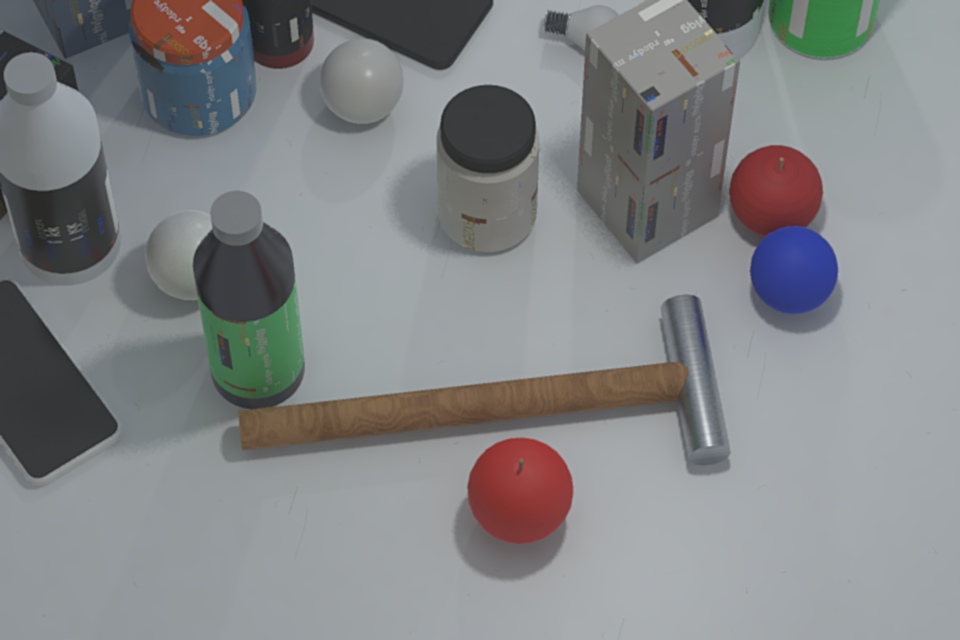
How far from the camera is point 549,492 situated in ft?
5.457

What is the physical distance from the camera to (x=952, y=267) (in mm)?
1806

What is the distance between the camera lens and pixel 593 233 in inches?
71.61

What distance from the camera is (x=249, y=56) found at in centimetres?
182.3

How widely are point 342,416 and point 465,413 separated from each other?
0.077 metres

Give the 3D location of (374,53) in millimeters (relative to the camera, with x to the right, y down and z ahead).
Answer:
(-70, -177, 1824)

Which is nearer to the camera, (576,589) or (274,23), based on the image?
(576,589)

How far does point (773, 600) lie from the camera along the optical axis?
1687 millimetres

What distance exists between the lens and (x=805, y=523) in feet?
5.620

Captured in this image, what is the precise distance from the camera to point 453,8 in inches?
74.83

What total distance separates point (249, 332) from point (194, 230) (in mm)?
115

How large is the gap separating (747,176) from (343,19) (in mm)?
312

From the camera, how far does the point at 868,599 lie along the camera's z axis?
1687 mm

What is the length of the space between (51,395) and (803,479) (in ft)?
1.572

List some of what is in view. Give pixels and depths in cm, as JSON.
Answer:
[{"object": "ball", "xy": [361, 81], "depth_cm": 181.7}, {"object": "box", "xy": [655, 124], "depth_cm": 166.9}]

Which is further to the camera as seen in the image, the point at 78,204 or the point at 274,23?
the point at 274,23

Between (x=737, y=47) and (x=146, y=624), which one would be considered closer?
(x=146, y=624)

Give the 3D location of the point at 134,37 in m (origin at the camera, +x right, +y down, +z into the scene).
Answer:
(-0.226, -0.185, 1.800)
